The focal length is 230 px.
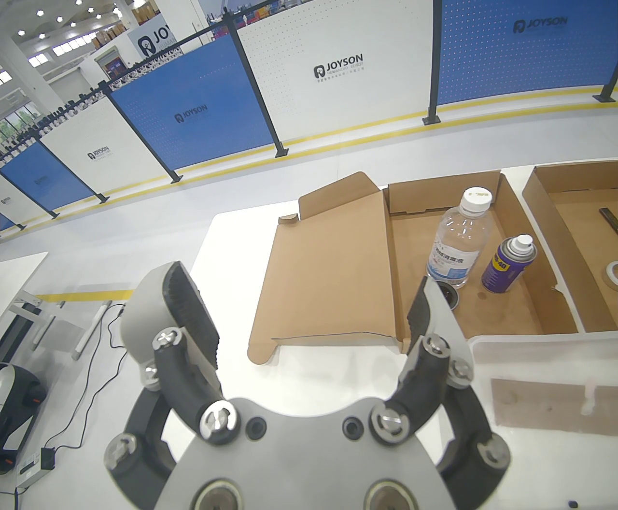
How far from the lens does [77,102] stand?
2.21 meters

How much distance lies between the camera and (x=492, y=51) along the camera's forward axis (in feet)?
5.19

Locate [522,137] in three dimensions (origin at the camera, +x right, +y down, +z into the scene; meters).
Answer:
(1.647, -0.968, 1.613)

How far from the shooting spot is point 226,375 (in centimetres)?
42.1

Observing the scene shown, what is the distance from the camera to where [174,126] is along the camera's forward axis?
2411mm

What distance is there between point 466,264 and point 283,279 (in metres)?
0.32

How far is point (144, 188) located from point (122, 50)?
155.4cm

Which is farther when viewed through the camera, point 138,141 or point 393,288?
point 138,141

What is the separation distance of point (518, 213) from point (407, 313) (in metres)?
0.25

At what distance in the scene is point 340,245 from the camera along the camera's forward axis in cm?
45.4

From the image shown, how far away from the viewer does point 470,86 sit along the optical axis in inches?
71.59

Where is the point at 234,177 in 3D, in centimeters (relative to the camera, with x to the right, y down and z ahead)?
(-74.8, -94.7, 246.1)

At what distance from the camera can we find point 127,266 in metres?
2.08

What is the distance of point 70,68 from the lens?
6.472ft

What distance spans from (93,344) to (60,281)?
1403 mm

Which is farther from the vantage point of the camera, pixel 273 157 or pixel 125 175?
pixel 125 175

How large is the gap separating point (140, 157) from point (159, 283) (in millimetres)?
3577

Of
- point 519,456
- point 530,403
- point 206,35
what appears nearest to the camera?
point 519,456

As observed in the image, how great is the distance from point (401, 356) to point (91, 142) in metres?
3.94

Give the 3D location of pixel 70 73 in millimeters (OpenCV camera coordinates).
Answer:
(-2326, -1900, 2015)

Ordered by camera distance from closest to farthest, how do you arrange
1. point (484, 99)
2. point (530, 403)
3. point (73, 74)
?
point (530, 403), point (484, 99), point (73, 74)

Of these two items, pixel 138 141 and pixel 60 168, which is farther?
pixel 60 168

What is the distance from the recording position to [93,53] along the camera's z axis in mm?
1899
